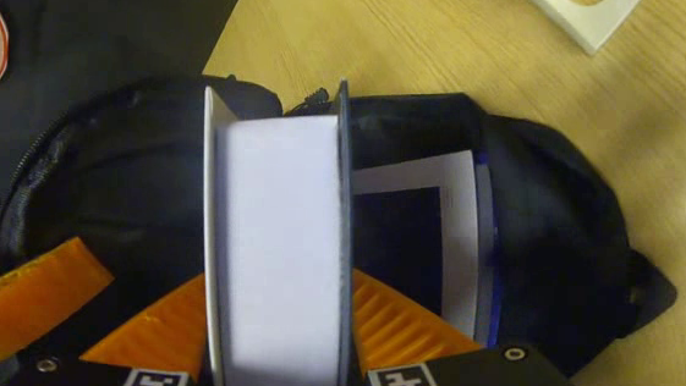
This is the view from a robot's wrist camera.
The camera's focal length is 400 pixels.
distance from camera to the point at (x=214, y=200)?
Options: 11.3 cm | 6.4 cm
Answer: 11.3 cm
Compare the point at (x=7, y=86) with the point at (x=599, y=174): which one is closer to the camera?
Options: the point at (x=7, y=86) | the point at (x=599, y=174)
Answer: the point at (x=599, y=174)
How far away does the point at (x=245, y=33) sit from the point where this was shot?
Options: 53.5 cm | 35.6 cm
Answer: 53.5 cm
